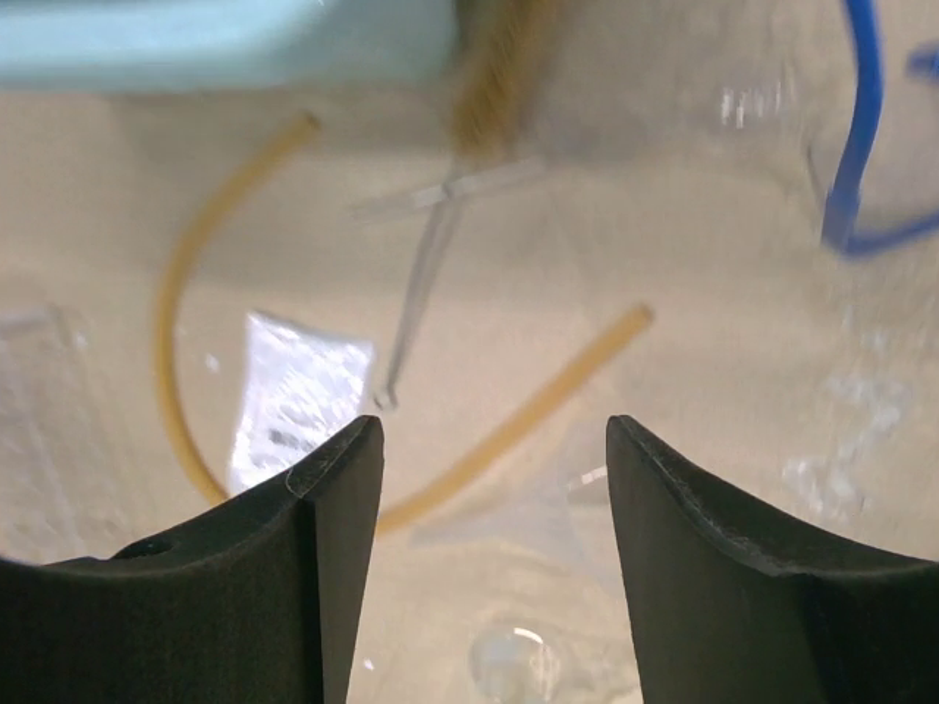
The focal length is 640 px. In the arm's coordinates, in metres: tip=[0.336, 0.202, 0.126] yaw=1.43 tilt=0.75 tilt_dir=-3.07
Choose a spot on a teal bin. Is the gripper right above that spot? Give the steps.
Teal bin: at (41, 44)
Where the gripper would land: (552, 353)
Error right in the image ~ -0.080 m
Error up in the image ~ 0.080 m
Image right, in the arm's axes = (cos(yaw), sin(yaw)) = (cos(1.43), sin(1.43)) = (0.140, 0.990)
Image up, in the arm's axes = (-sin(yaw), cos(yaw)) = (-0.990, 0.140)
Move = error right * image right + error up * image up = -0.080 * (0.140, 0.990) + 0.080 * (-0.990, 0.140) = (-0.090, -0.068) m
New position = tip + move = (0.336, 0.202) + (-0.090, -0.068) = (0.246, 0.134) m
Length of the move = sqrt((-0.090)**2 + (-0.068)**2) = 0.113 m
Lined up (within 0.02 m)? 0.113 >= 0.02, so no
